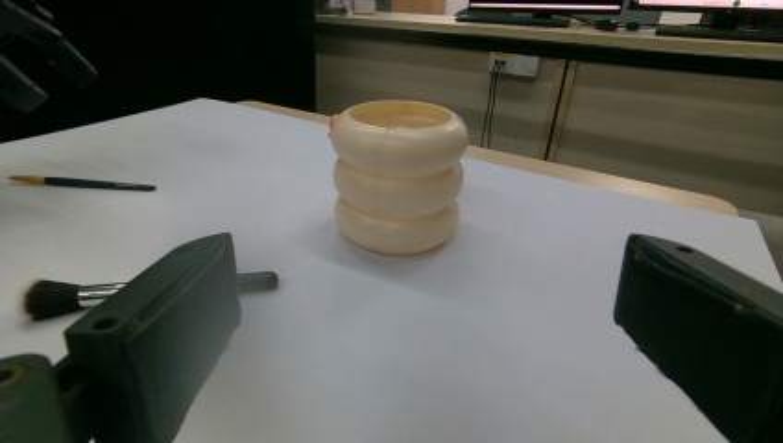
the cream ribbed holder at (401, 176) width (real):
10 centimeters
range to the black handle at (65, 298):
24 centimeters
